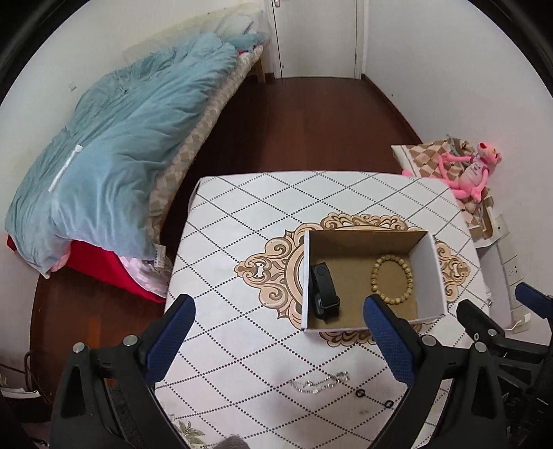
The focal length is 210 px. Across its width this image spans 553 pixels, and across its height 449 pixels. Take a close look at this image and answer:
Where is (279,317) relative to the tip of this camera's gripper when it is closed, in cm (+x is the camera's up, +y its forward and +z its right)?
(-7.8, 14.4, 0.2)

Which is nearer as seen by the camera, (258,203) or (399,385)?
(399,385)

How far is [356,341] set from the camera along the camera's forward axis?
0.805 ft

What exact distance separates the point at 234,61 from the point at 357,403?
1.314 metres

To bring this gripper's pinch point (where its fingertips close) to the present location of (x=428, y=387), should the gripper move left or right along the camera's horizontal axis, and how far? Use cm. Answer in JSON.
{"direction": "right", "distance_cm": 4.7}

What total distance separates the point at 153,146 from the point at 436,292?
580 millimetres

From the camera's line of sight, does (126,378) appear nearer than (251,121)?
Yes

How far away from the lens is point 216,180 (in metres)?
0.420

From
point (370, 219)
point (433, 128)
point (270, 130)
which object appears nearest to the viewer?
point (370, 219)

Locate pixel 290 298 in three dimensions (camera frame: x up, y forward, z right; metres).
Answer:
(-0.089, 0.286, 0.016)

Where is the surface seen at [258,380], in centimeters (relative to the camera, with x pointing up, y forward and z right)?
(-19.3, 23.1, -2.6)

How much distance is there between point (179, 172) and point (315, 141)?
2.900 ft

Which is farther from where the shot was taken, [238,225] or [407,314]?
[238,225]

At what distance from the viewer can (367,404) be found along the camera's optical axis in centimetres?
19.5

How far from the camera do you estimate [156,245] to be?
408 millimetres

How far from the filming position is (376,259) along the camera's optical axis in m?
0.296

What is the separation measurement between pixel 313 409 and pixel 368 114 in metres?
1.696

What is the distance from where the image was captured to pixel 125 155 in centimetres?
32.0

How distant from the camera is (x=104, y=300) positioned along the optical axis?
761 millimetres

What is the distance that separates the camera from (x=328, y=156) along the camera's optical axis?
1071 mm

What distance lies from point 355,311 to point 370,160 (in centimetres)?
100.9

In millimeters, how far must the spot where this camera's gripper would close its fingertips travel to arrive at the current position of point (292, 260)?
186

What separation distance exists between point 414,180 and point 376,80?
1.773 m

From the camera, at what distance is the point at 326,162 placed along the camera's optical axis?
1.044 m

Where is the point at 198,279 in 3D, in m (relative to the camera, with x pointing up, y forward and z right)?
(-0.071, 0.312, -0.126)

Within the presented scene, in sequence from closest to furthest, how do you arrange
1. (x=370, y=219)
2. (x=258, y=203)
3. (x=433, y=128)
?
(x=370, y=219)
(x=258, y=203)
(x=433, y=128)

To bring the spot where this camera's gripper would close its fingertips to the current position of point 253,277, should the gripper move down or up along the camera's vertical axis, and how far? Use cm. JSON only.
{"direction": "down", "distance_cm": 2.8}
